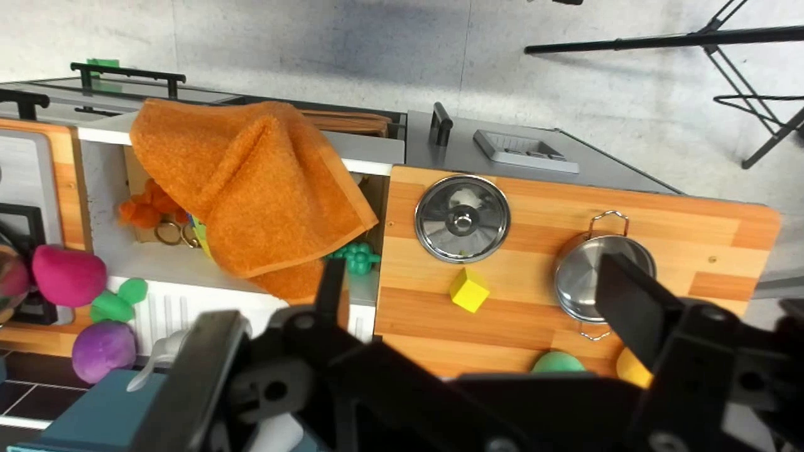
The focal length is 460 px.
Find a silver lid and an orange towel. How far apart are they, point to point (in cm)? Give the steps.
Silver lid: at (461, 209), depth ≈ 47.6 cm
Orange towel: at (244, 162), depth ≈ 46.0 cm
Difference in the image plane ≈ 22.4 cm
Depth difference = 47.6 - 46.0 = 1.6 cm
Straight-line distance = √(difference in the image plane² + depth difference²) = √(22.4² + 1.6²) = 22.5 cm
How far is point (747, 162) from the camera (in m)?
1.066
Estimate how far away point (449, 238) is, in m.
0.485
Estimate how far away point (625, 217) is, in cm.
47.1
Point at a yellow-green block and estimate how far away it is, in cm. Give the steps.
Pixel: (470, 292)
Edge pixels: (458, 305), (480, 275)
Span in the image = √((480 - 458)² + (305 - 275)²) = 37 px
True span ≈ 4.0 cm
Depth = focal length × true span / span in the image = 460 × 4.0 / 37 = 49.7 cm
